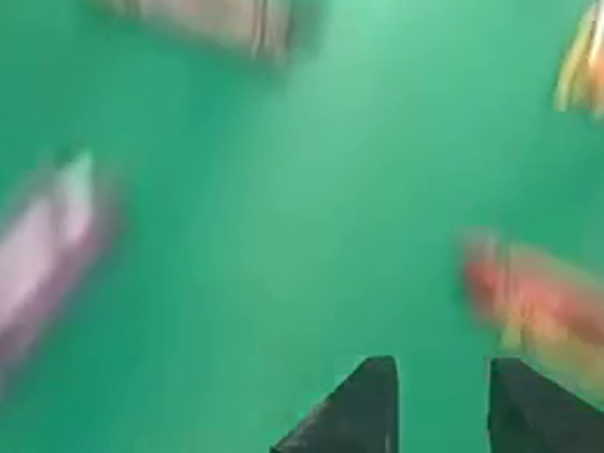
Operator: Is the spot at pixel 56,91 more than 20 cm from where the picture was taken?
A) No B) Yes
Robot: B
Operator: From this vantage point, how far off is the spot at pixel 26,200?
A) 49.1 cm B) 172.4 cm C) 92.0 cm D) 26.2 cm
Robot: D
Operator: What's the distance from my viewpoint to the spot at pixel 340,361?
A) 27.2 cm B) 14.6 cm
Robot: A
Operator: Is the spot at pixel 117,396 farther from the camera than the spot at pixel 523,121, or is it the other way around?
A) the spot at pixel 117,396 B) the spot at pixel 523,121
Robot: B
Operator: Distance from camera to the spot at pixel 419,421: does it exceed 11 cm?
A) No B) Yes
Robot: B
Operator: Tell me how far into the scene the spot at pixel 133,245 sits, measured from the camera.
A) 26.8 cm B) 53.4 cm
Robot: A
